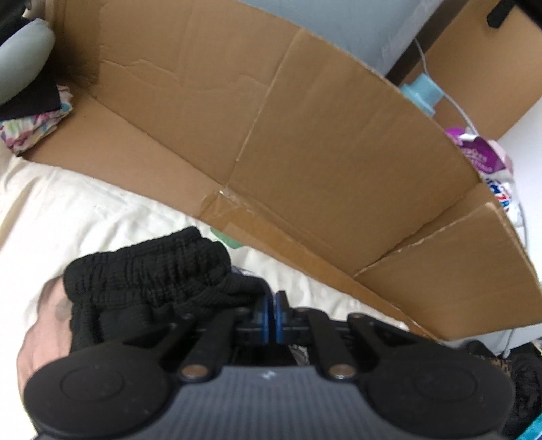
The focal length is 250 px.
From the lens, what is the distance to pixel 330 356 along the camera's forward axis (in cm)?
6.8

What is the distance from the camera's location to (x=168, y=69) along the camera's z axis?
8.49 inches

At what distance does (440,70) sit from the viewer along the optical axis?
275 millimetres

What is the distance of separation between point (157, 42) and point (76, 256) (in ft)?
0.79

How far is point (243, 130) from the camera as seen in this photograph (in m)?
0.24

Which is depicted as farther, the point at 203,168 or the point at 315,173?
the point at 203,168

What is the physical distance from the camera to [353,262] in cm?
29.9

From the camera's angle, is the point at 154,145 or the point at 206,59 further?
the point at 154,145

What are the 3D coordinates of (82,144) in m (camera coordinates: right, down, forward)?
(-0.252, -0.136, 0.255)

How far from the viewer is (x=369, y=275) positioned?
0.987ft

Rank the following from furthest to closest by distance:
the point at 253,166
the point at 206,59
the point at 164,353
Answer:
1. the point at 253,166
2. the point at 206,59
3. the point at 164,353

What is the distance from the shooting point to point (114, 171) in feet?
0.85

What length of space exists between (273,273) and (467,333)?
11.06 inches

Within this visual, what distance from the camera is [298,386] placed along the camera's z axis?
0.06m

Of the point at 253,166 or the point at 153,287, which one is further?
the point at 253,166

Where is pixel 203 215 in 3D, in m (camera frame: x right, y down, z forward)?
(-0.073, -0.032, 0.279)

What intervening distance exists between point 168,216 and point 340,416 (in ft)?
0.78

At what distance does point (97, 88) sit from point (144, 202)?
0.25 m

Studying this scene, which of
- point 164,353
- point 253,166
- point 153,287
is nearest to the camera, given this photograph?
point 164,353

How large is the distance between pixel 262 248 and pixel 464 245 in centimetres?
22.4

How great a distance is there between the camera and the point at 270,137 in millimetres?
232

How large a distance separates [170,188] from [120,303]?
0.17m

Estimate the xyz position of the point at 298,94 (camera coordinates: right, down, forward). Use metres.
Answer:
(0.026, -0.128, 0.189)
